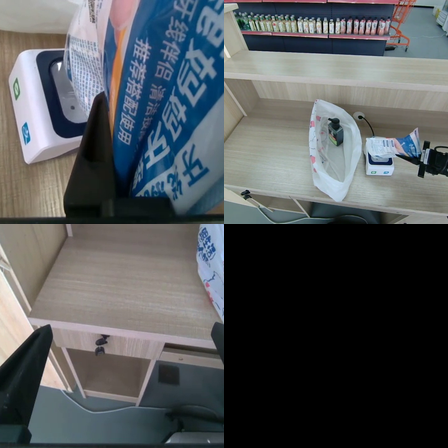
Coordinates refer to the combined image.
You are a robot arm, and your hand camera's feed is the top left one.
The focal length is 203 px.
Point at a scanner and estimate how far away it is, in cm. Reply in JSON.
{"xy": [43, 106], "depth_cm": 16.8}
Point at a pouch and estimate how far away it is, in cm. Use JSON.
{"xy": [180, 93], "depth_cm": 5.7}
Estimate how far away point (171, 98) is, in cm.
6.2
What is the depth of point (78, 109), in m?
0.18
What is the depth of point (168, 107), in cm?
6.3
